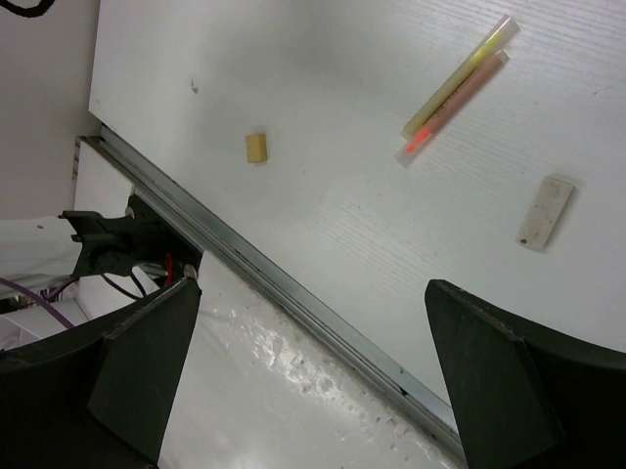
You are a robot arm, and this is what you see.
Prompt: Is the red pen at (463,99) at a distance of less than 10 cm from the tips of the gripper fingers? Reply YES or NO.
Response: NO.

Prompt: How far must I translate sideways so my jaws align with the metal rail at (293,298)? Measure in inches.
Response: 0.8 to the left

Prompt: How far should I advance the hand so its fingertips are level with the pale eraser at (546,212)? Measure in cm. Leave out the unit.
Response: 12.0

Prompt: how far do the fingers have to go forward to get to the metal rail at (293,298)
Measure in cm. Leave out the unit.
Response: 17.2

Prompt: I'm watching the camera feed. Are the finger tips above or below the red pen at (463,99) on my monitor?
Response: Below.

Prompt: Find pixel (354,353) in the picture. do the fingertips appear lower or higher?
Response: Higher.

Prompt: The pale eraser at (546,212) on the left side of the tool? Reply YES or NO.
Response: NO.

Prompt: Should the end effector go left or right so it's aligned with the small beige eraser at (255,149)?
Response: left

